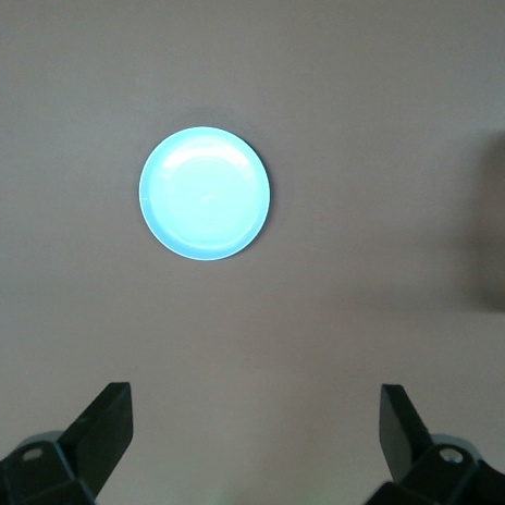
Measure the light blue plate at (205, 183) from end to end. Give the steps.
Actual size ≈ 18.4 cm
Edges: (204, 127), (204, 259)
Size in pixels = 259 − 127 = 132 px
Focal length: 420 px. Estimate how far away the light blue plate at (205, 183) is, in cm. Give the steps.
Distance = focal length × actual size / size in pixels = 420 × 18.4 / 132 = 58.5 cm
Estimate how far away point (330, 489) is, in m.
0.667
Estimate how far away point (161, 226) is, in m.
0.609
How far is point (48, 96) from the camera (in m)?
0.596
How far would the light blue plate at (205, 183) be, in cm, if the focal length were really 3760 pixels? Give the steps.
Distance = focal length × actual size / size in pixels = 3760 × 18.4 / 132 = 524.1 cm
